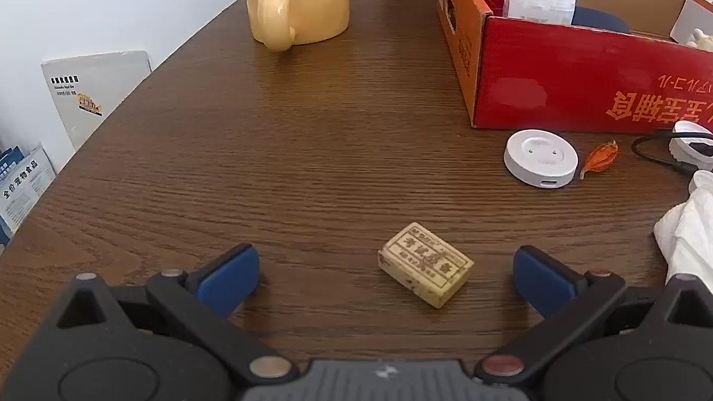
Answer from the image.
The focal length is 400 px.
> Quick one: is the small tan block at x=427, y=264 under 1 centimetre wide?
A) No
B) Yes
A
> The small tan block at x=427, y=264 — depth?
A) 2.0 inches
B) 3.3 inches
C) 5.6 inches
C
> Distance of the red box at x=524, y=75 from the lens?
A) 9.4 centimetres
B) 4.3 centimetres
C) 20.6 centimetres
C
